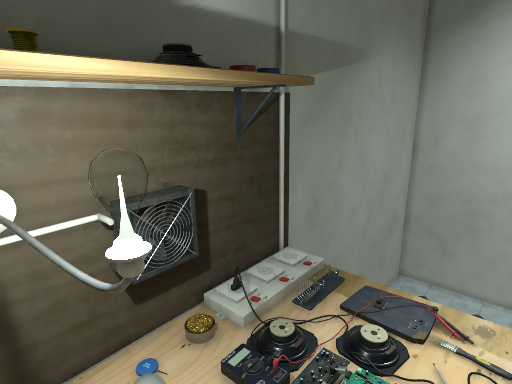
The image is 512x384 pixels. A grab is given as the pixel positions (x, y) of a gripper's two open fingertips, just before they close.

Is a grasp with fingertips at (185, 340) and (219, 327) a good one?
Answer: Yes

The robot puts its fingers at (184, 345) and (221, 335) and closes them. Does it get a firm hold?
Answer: No

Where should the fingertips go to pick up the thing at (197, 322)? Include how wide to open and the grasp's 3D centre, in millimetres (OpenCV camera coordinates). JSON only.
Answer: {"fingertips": [[182, 335], [218, 326]], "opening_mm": 85, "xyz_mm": [-130, 327, 754]}

